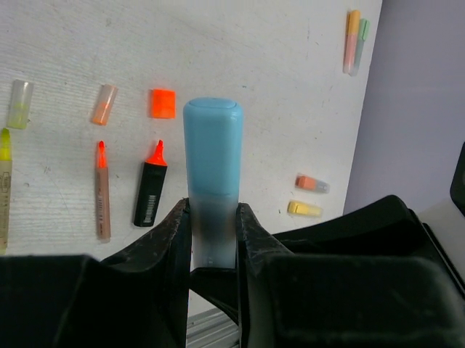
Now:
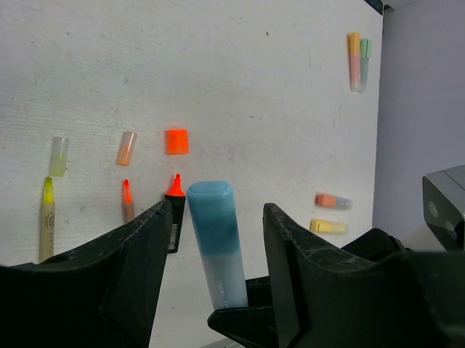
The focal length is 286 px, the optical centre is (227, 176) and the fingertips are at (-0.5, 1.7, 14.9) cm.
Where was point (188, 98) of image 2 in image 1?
[179, 55]
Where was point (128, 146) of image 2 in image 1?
[107, 103]
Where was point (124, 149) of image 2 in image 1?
[101, 106]
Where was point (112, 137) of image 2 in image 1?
[88, 89]
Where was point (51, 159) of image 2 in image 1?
[9, 106]
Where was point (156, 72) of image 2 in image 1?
[145, 18]
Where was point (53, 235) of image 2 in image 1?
[9, 199]
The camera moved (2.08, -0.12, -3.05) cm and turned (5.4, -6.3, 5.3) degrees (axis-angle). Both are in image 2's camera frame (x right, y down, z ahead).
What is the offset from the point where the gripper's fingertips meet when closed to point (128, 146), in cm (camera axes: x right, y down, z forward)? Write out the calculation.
Match in image 1: (107, 103)
Lens distortion: small, but the shift is too small to rely on once the turn is undone
Depth by eye ≈ 32.3 cm
Right of the camera = (x - centre x) * depth / focal length = (128 - 227) * 32.3 / 286 = -11.2 cm
Down from the camera = (y - centre y) * depth / focal length = (146 - 176) * 32.3 / 286 = -3.4 cm
Offset = (right, down, depth) - fingertips = (-11.2, -3.4, 32.3) - (-0.5, 1.7, 14.9) = (-10.7, -5.1, 17.4) cm
Between the fingers? no
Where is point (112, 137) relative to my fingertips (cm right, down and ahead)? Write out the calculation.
Match in image 1: (88, 89)
Lens distortion: small, but the shift is too small to rely on once the turn is undone
Depth by eye ≈ 31.9 cm
Right of the camera = (x - centre x) * depth / focal length = (112 - 227) * 31.9 / 286 = -12.8 cm
Down from the camera = (y - centre y) * depth / focal length = (137 - 176) * 31.9 / 286 = -4.3 cm
Offset = (right, down, depth) - fingertips = (-12.8, -4.3, 31.9) - (-0.5, 1.7, 14.9) = (-12.3, -6.0, 17.0) cm
Between the fingers? no
